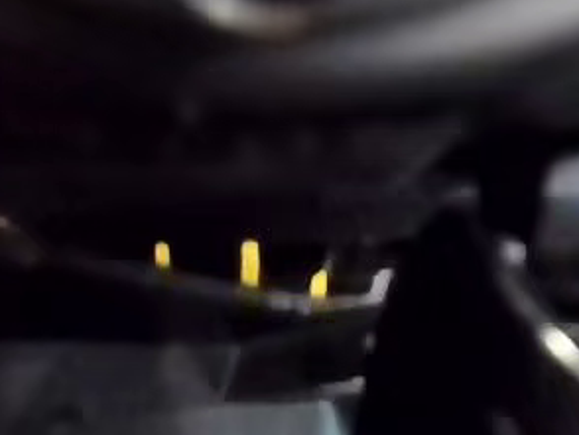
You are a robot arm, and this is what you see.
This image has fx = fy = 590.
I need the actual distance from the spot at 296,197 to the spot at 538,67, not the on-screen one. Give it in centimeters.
I get 2.5 centimeters.
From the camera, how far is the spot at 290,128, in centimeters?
5.5 centimeters or so.
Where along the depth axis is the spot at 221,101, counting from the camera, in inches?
Roughly 2.0 inches.
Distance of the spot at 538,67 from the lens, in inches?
Its depth is about 2.0 inches.
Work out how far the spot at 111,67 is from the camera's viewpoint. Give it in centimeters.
The spot at 111,67 sits about 5.0 centimeters away.
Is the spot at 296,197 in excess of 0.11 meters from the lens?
No.
